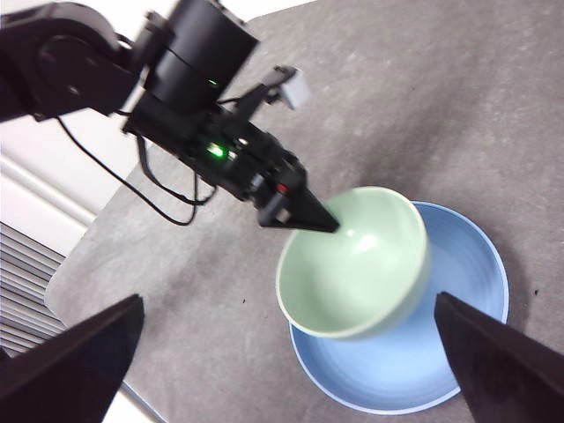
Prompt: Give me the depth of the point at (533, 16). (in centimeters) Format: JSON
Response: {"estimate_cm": 48.6}

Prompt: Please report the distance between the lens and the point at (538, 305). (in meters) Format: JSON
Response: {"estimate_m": 0.313}

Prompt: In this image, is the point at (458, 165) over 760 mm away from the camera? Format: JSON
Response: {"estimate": false}

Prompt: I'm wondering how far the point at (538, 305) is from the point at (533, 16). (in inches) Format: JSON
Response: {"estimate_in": 14.7}

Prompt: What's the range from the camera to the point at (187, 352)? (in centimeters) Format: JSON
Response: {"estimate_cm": 47.6}

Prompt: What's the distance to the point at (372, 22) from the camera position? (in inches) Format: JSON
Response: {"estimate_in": 26.6}

